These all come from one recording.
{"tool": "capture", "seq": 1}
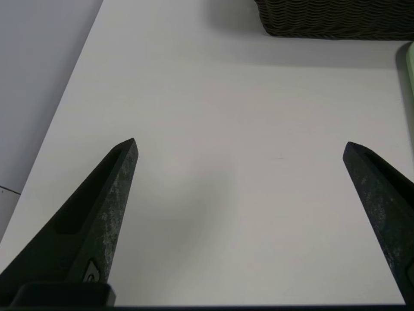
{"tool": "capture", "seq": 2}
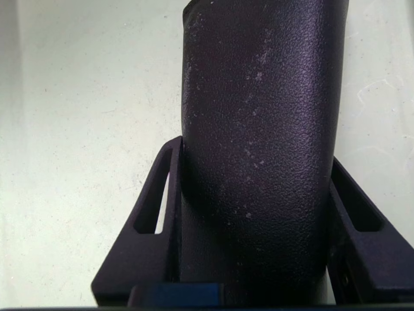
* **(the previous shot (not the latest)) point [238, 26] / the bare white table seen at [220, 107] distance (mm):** 137
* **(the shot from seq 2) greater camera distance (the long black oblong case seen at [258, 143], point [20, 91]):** point [20, 91]
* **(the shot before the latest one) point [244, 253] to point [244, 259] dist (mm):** 6
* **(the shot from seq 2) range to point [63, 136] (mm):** 173
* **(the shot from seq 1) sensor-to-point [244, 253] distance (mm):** 258
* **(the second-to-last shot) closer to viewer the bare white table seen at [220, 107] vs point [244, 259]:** point [244, 259]
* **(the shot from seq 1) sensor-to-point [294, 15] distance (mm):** 320
